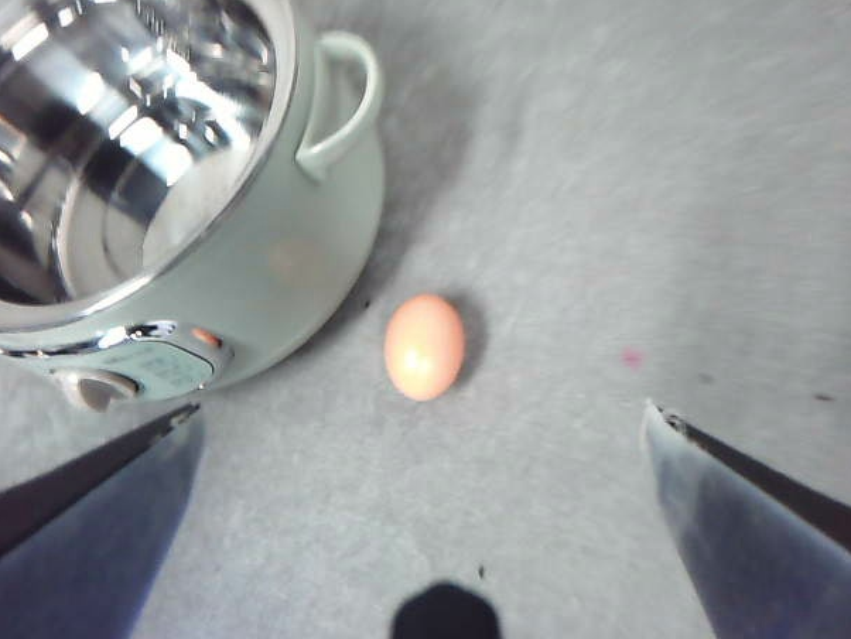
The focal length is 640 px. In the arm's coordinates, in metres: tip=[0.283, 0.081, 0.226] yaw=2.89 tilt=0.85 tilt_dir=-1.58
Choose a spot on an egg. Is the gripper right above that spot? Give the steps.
Egg: at (424, 347)
Going straight down, the gripper lands at: (545, 529)
Error right in the picture ≈ -0.052 m
Error up in the picture ≈ 0.087 m
Picture right, in the arm's axes = (cos(yaw), sin(yaw)) = (cos(2.89), sin(2.89)) = (-0.969, 0.249)
Picture up, in the arm's axes = (-sin(yaw), cos(yaw)) = (-0.249, -0.969)
Move = error right * picture right + error up * picture up = -0.052 * (-0.969, 0.249) + 0.087 * (-0.249, -0.969) = (0.029, -0.097) m
Target = tip + move = (0.283, 0.081) + (0.029, -0.097) = (0.312, -0.016) m
Length of the move = sqrt(0.029^2 + (-0.097)^2) = 0.101 m
Lined up (within 0.02 m)? 0.101 >= 0.02, so no
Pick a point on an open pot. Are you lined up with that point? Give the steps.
Open pot: at (279, 263)
Going straight down, the gripper lands at: (545, 529)
Error right in the picture ≈ -0.111 m
Error up in the picture ≈ 0.116 m
Picture right, in the arm's axes = (cos(yaw), sin(yaw)) = (cos(2.89), sin(2.89)) = (-0.969, 0.249)
Picture up, in the arm's axes = (-sin(yaw), cos(yaw)) = (-0.249, -0.969)
Move = error right * picture right + error up * picture up = -0.111 * (-0.969, 0.249) + 0.116 * (-0.249, -0.969) = (0.079, -0.140) m
Target = tip + move = (0.283, 0.081) + (0.079, -0.140) = (0.362, -0.059) m
Length of the move = sqrt(0.079^2 + (-0.140)^2) = 0.161 m
Lined up (within 0.02 m)? 0.161 >= 0.02, so no
